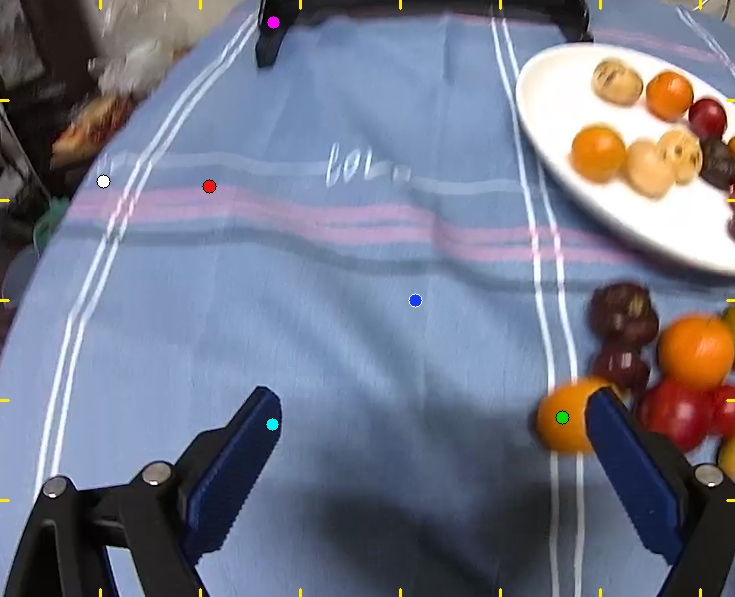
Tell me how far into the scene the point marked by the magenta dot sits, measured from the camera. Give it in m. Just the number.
0.359
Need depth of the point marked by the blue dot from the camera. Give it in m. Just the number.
0.214
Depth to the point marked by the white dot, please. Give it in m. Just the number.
0.287
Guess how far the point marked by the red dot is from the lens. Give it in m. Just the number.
0.269
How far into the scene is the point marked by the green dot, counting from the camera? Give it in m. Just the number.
0.154
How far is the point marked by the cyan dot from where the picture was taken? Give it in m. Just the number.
0.110
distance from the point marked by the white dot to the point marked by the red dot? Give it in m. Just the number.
0.119
